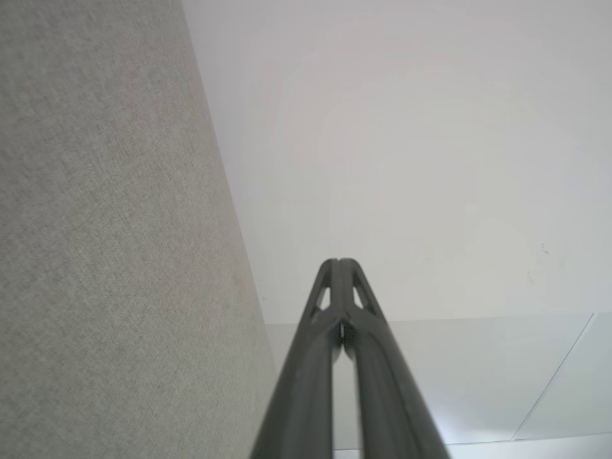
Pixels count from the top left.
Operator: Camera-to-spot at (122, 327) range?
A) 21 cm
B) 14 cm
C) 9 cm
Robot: A
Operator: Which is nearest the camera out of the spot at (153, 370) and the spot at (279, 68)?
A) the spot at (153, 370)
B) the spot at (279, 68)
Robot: A
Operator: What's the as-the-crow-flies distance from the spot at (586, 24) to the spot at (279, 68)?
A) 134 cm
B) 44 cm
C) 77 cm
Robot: B
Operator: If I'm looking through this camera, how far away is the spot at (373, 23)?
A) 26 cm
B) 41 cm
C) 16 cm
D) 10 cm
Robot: B
